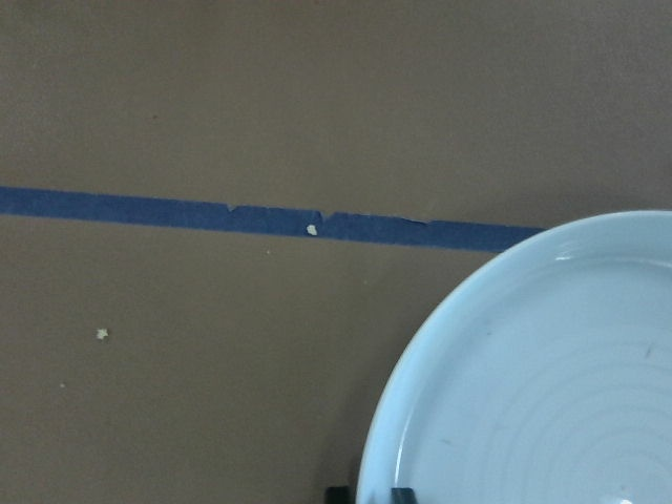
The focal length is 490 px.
how about the surface at column 149, row 55, is it farther than 12 centimetres from the camera
(Y/N)
Answer: Y
Distance between the surface at column 355, row 290 and the surface at column 539, row 343 please
Answer: ~6.1 centimetres
What's the range from the camera to the surface at column 444, row 124?
Answer: ~17.3 centimetres
Distance of the surface at column 426, row 298 from the lens?
Answer: ~16.6 centimetres
I need to know: is the surface at column 539, row 343 over 30 centimetres from the camera? (Y/N)
Answer: N
If you measured straight from the surface at column 444, row 124 to the surface at column 567, row 192 with a ruler, what would you get?
Answer: ~4.9 centimetres
